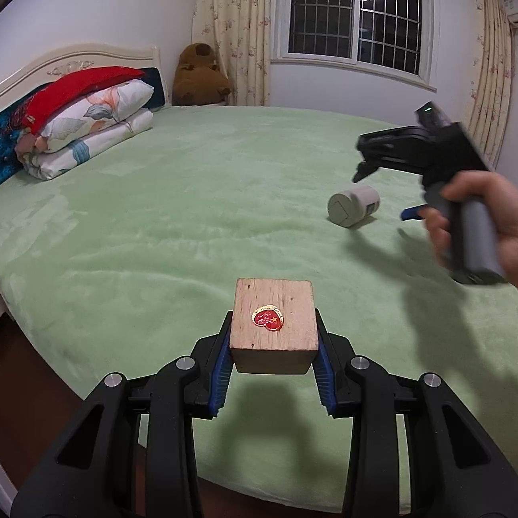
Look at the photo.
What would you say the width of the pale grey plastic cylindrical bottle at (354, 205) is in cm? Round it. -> 5 centimeters
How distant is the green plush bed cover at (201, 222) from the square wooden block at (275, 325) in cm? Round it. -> 27 centimeters
